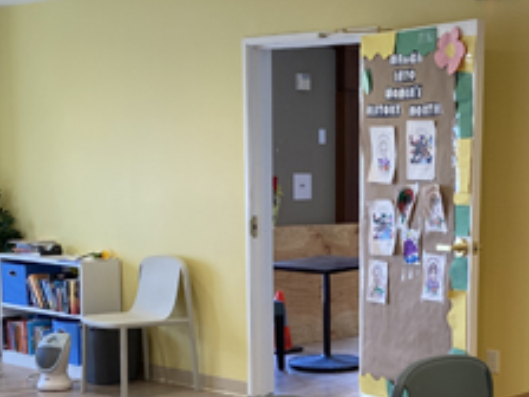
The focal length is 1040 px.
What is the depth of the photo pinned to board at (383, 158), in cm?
528.9
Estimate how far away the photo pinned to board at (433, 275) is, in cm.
511.3
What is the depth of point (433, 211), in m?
5.078
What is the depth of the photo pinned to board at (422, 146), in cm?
509.6
